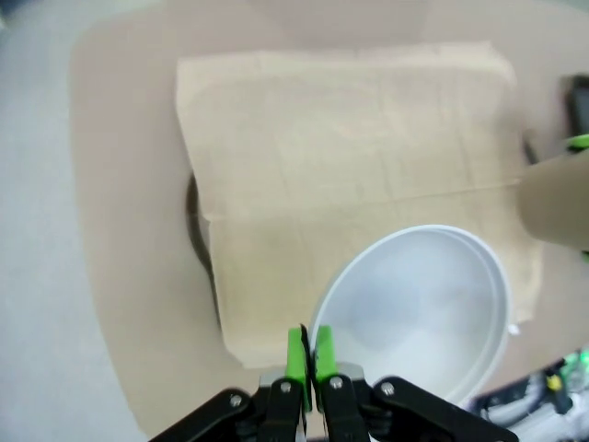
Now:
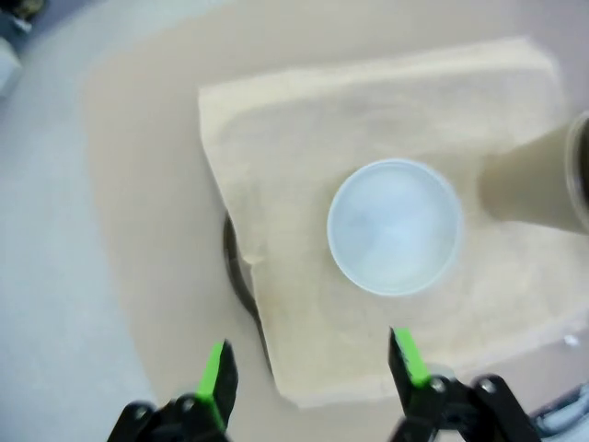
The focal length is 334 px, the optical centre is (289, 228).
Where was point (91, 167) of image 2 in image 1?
[72, 123]
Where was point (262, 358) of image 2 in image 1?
[213, 314]
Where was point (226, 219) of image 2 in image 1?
[191, 179]
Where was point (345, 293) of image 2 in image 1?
[293, 256]
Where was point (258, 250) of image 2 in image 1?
[217, 209]
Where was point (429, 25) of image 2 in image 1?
[396, 25]
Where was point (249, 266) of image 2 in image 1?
[208, 223]
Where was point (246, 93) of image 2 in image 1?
[221, 68]
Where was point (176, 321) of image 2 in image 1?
[136, 273]
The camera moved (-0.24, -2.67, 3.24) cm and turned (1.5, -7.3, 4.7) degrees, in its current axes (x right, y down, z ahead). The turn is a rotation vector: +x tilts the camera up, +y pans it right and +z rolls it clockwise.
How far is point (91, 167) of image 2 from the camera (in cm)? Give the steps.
Match in image 1: (72, 123)
Lens distortion: too large to triangulate
Depth ≈ 31.6 cm
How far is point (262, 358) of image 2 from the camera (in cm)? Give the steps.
Match in image 1: (213, 314)
Lens distortion: too large to triangulate
Depth ≈ 33.7 cm
